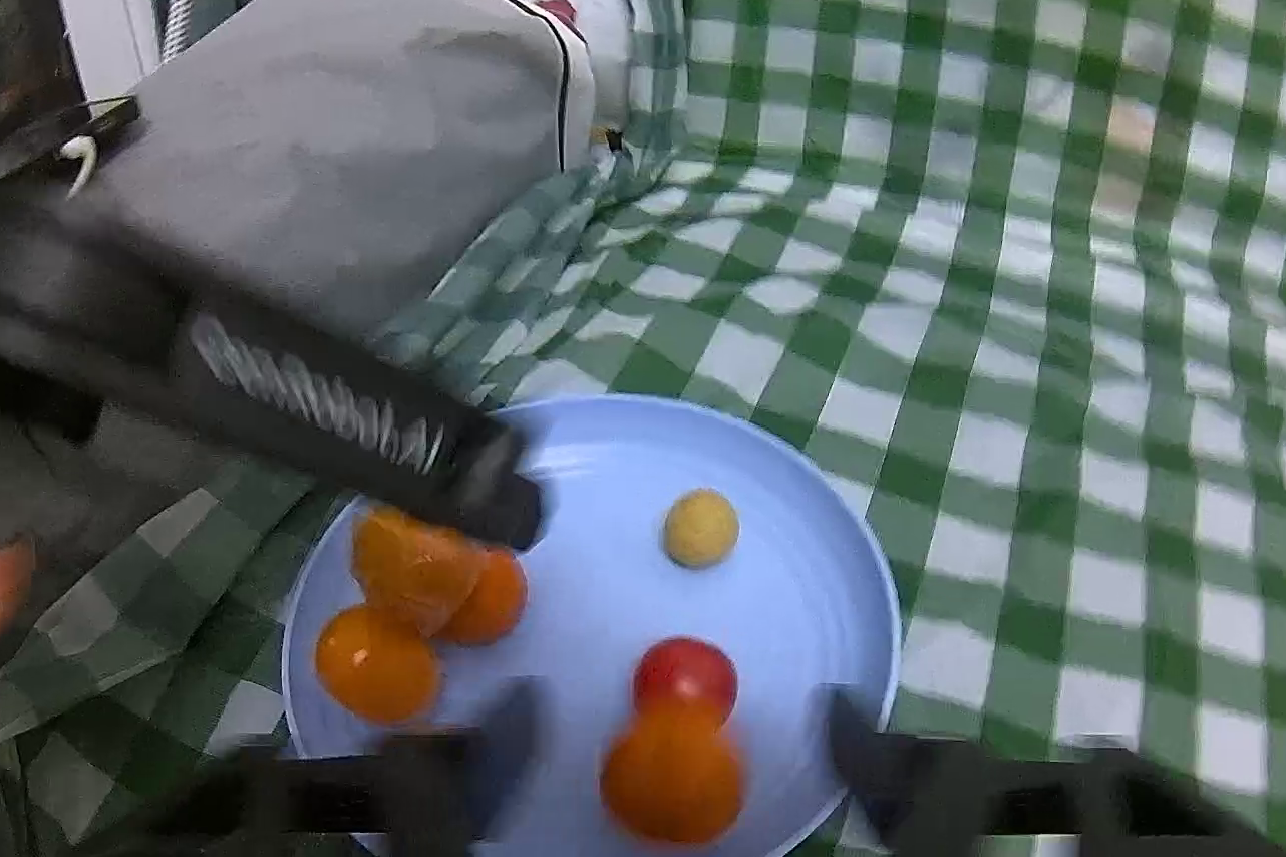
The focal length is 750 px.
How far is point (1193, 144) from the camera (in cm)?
36.5
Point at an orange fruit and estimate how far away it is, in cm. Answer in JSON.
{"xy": [374, 664], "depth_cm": 20.2}
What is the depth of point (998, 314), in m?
0.364
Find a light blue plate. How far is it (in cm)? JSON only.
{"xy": [802, 610], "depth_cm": 24.3}
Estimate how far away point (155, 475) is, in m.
0.253
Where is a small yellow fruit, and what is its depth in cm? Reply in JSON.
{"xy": [702, 524], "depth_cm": 25.3}
